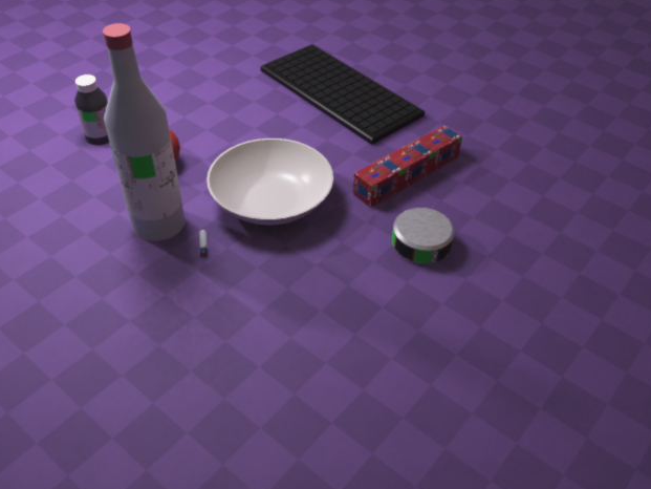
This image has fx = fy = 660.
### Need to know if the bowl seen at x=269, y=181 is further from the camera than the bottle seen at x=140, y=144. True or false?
True.

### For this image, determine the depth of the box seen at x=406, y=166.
39.4 in, roughly.

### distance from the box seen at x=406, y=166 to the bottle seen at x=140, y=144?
Just about 15.5 in.

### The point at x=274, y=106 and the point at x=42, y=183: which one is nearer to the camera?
Looks like the point at x=42, y=183.

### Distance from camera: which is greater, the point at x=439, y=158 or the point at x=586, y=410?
The point at x=439, y=158, by depth.

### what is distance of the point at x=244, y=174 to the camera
Approximately 40.4 in.

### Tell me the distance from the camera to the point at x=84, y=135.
Depth: 43.6 in.

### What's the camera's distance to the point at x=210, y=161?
42.0 in or so.

